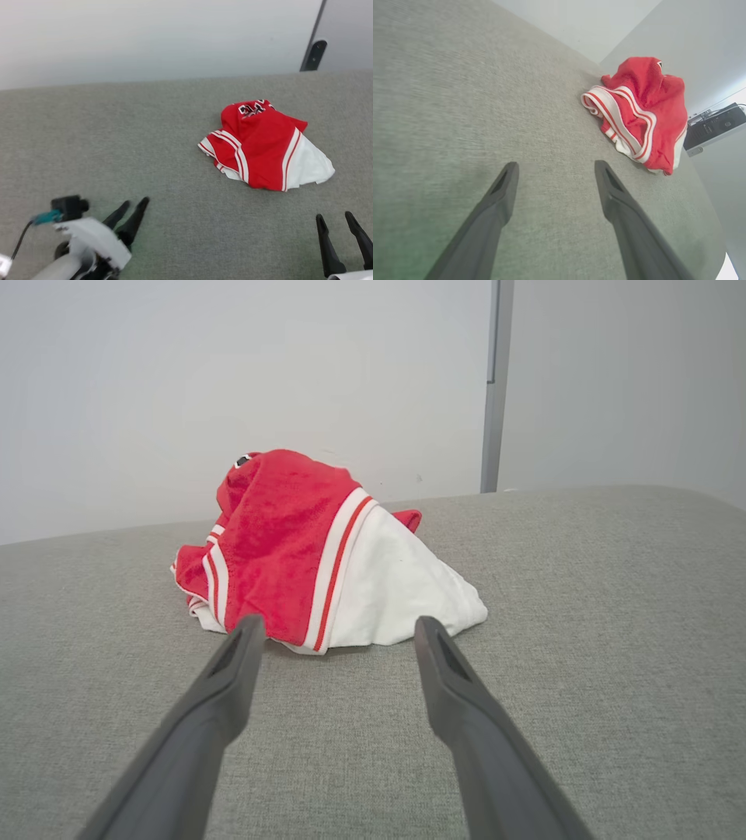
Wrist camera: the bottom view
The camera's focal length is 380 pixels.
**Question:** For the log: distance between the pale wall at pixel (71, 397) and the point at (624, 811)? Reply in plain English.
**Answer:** approx 791 millimeters

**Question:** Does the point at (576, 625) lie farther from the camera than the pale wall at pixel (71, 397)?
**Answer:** No.

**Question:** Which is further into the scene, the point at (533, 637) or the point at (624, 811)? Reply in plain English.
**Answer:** That would be the point at (533, 637).

